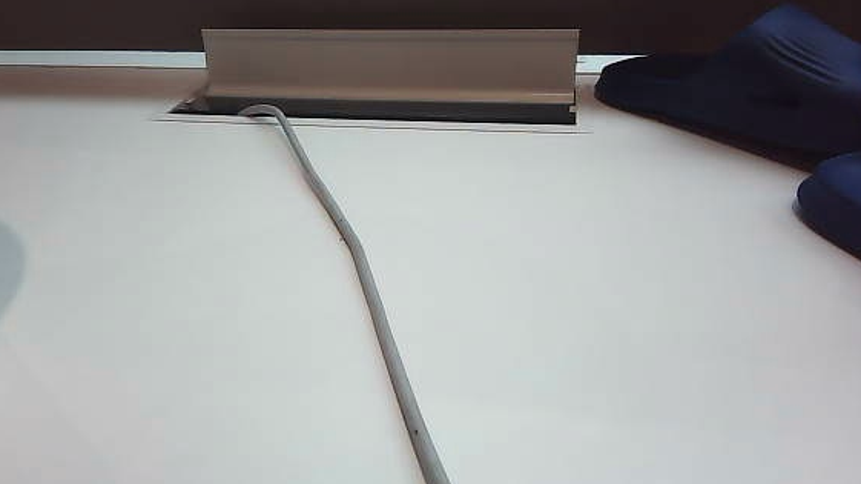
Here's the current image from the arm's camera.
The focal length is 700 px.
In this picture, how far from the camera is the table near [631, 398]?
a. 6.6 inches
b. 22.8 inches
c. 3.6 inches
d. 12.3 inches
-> d.
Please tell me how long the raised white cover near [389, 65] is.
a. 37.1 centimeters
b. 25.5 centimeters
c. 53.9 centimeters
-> a.
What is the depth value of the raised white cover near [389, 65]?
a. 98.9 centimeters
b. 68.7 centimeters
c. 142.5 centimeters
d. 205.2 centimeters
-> b.
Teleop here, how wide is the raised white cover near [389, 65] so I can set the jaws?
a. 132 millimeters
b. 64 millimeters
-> b.
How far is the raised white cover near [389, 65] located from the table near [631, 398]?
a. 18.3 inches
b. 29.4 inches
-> a.
